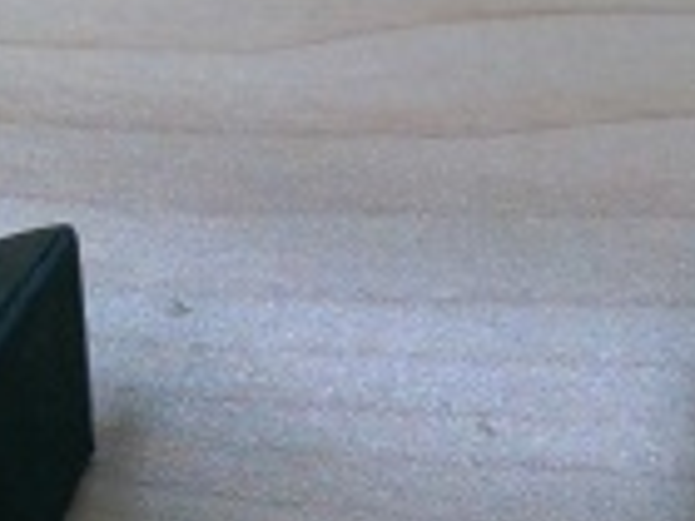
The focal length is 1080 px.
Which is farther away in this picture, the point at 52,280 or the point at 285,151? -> the point at 285,151
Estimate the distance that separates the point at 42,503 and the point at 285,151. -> approximately 0.053m
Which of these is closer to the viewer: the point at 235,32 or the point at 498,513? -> the point at 498,513
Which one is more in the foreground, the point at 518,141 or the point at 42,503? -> the point at 42,503
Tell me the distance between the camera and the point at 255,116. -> approximately 0.121m
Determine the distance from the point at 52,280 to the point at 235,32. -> approximately 0.057m
